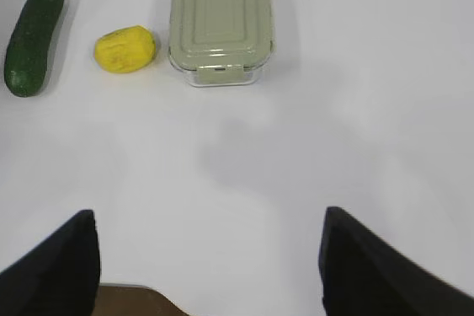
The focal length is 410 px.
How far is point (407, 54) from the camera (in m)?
0.449
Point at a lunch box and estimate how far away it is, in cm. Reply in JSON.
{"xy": [221, 24], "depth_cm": 42.2}
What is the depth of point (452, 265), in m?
0.350
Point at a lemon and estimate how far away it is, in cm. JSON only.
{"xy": [125, 48], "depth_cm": 44.9}
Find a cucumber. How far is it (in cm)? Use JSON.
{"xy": [34, 36], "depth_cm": 47.6}
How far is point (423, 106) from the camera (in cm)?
41.9
